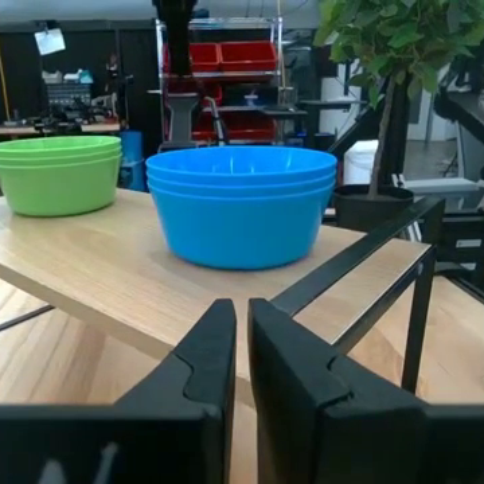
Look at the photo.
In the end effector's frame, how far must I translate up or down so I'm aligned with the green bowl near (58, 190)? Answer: down 2.5 cm
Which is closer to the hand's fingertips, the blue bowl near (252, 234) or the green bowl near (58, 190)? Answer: blue bowl
